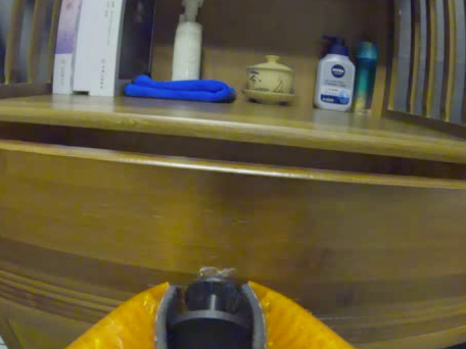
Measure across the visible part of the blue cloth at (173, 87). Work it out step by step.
Physical size ~ 13.8 cm
Edge pixels: (129, 85), (234, 92)
Size in the image = sqrt((234 - 129)**2 + (92 - 85)**2) = 105 px
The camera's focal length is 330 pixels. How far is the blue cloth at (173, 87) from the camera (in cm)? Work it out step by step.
Distance = focal length * physical size / size in the image = 330 * 13.8 / 105 = 43.4 cm
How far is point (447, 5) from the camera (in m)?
0.290
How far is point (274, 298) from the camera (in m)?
0.120
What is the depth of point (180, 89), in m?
0.414
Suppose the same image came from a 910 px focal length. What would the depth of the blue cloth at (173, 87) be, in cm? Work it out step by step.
Distance = focal length * physical size / size in the image = 910 * 13.8 / 105 = 119.6 cm
